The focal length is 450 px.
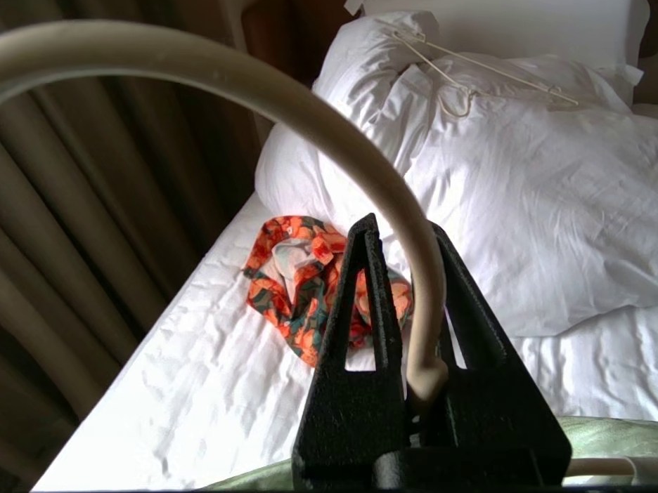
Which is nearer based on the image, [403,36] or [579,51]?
[403,36]

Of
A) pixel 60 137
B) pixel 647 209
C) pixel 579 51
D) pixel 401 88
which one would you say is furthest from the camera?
pixel 60 137

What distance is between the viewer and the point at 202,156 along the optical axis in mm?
1911

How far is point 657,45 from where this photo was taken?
47.75 inches

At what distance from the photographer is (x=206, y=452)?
0.754m

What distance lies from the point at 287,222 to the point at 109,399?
1.613ft

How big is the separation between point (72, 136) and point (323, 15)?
859mm

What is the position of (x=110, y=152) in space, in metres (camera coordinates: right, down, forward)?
(-0.744, -0.321, 1.595)

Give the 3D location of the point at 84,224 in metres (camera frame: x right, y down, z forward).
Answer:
(-0.760, -0.069, 1.463)

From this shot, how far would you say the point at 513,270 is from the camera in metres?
0.737

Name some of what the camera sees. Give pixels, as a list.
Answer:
- hanger [426,287]

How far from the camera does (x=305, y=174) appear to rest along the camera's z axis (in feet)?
3.403

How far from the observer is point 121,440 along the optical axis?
31.38 inches

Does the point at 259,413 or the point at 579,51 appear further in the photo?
the point at 579,51

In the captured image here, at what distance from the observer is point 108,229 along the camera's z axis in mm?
1523

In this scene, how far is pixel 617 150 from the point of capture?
0.737 m

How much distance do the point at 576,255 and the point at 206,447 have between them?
68.4 cm

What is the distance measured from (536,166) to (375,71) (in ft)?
1.131
